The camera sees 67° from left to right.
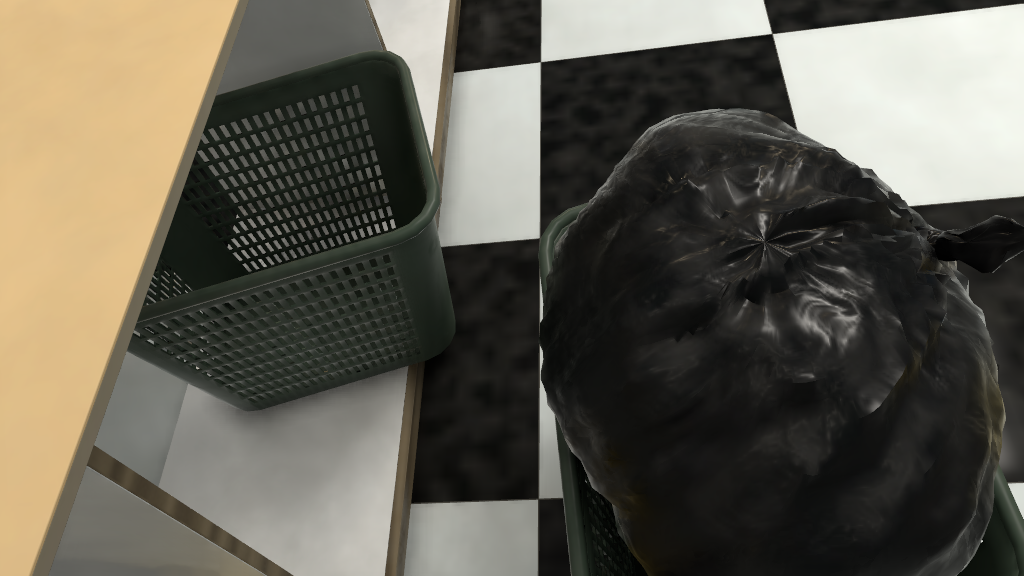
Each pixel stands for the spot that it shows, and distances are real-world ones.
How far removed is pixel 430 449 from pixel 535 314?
0.973 ft

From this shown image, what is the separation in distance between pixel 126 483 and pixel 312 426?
72.6cm

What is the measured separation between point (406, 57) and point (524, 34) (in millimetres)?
279

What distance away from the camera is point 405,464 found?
1.204m

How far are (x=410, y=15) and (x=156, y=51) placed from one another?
1.318 meters

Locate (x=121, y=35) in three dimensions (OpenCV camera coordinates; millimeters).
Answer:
(-324, -210, 646)

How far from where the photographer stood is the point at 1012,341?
1.190 meters

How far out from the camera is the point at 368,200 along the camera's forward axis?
60.49 inches

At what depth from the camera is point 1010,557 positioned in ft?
2.265

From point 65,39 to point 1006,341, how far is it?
1.288m

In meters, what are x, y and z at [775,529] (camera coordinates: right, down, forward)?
(0.193, 0.177, 0.569)

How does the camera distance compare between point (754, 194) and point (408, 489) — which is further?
point (408, 489)

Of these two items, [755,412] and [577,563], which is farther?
[577,563]

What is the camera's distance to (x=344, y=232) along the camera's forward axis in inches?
55.88

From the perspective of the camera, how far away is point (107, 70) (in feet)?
2.036

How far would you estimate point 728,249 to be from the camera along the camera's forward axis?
630 millimetres

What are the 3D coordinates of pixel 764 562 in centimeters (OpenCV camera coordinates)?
(18.7, 20.3, 57.5)

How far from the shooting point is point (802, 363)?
57.7cm

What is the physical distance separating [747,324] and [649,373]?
85mm

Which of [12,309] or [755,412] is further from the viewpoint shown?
[755,412]

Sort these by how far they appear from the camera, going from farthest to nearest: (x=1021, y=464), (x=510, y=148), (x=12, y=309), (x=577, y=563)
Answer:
(x=510, y=148) > (x=1021, y=464) > (x=577, y=563) > (x=12, y=309)

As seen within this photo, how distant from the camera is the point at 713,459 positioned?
1.971 ft

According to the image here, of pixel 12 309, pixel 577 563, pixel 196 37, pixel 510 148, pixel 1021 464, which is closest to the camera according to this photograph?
pixel 12 309
